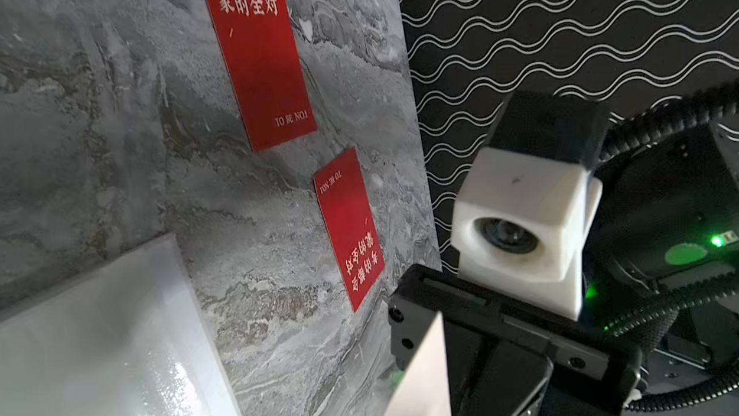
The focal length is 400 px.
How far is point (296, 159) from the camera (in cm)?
34.4
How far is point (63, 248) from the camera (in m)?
0.181
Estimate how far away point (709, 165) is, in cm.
16.0
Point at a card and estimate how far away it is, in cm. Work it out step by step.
Position in the image: (340, 187)
Endpoints: (333, 160), (367, 291)
Apparent size = √((367 - 333)² + (291 - 160)²) = 135 px
Physical size ≈ 13.9 cm
Depth = focal length · physical size / apparent size = 400 · 13.9 / 135 = 41.2 cm
